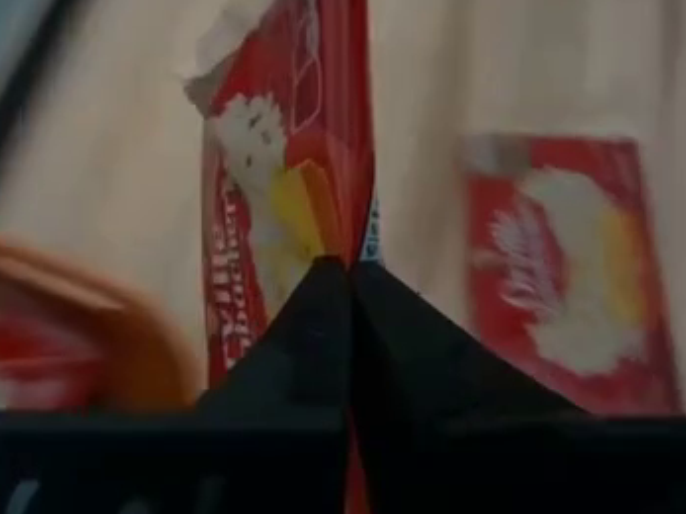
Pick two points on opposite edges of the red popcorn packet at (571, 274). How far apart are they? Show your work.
True span ~ 10.6 cm
Edges: (470, 291), (657, 261)
Span in the image = sqrt((657 - 470)**2 + (291 - 261)**2) = 189 px
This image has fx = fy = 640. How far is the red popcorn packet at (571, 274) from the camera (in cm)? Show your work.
Distance from the camera = focal length * true span / span in the image = 640 * 10.6 / 189 = 35.9 cm
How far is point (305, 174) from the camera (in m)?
0.119
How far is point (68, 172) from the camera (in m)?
0.390
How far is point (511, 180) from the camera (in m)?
0.377
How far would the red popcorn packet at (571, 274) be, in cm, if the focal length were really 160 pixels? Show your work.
Distance from the camera = focal length * true span / span in the image = 160 * 10.6 / 189 = 9.0 cm
